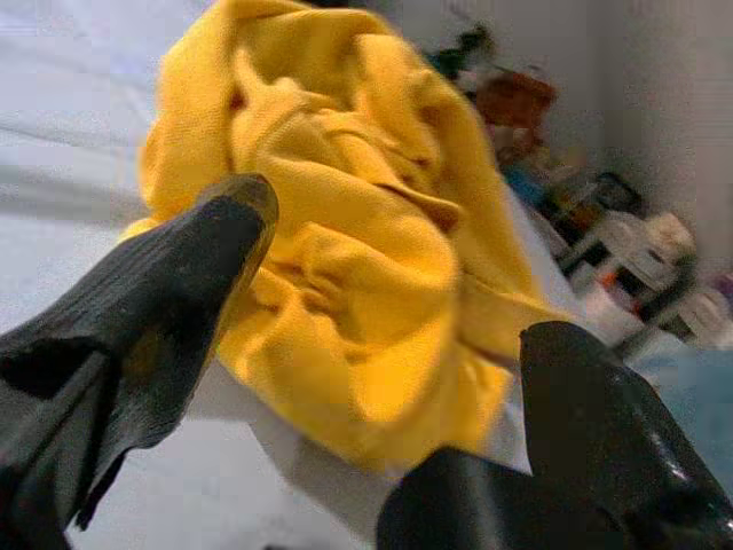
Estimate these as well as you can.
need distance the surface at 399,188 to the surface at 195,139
Somewhere around 6.8 centimetres.
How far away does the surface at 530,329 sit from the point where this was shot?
I'd estimate 10.1 centimetres.
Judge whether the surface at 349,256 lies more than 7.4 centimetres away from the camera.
yes
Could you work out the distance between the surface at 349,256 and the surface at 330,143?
I'd say 4.0 centimetres.
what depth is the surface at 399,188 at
16.1 centimetres from the camera.
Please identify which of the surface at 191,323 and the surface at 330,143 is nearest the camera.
Closer: the surface at 191,323
